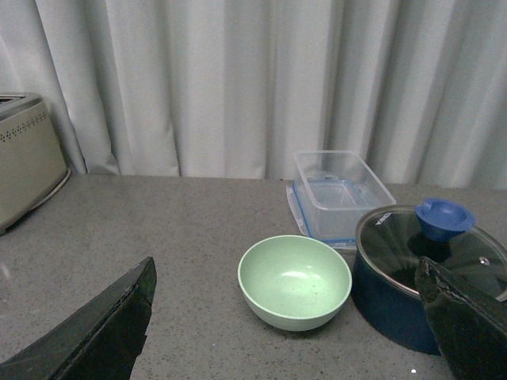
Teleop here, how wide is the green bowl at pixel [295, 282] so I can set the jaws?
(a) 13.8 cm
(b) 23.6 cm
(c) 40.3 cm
a
